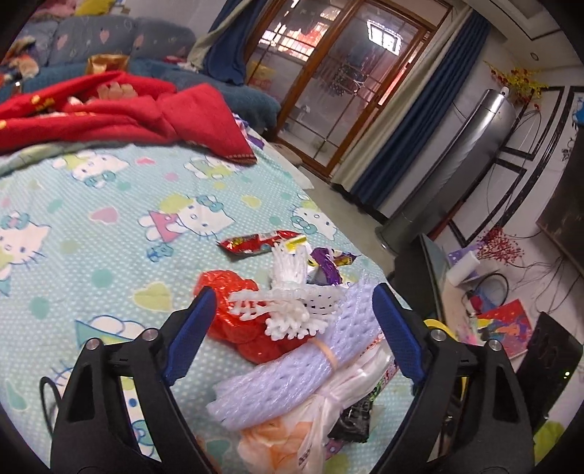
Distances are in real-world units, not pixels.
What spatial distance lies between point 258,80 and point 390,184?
1871 millimetres

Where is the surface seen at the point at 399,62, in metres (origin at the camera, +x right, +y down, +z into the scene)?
(1.081, -1.716, 1.583)

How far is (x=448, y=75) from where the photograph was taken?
48.01 inches

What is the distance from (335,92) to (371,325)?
2459 millimetres

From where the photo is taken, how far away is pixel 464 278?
2.956 ft

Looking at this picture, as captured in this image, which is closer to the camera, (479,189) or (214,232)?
(214,232)

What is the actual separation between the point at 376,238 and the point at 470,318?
3.947 feet

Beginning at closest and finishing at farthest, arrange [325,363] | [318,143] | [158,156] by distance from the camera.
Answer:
[325,363] → [158,156] → [318,143]

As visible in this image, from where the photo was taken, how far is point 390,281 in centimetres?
134.1

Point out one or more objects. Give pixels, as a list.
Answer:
- white foam-net sleeves [292, 371]

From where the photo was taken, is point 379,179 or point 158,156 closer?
point 158,156

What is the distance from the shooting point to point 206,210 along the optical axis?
279mm

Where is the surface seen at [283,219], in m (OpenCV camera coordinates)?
(-0.013, -0.021, 0.353)

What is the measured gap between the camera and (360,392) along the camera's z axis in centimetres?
13.7

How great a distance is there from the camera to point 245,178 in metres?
0.390

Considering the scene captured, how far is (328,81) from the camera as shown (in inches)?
78.04

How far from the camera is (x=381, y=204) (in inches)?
83.84

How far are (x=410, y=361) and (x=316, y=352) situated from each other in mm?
71
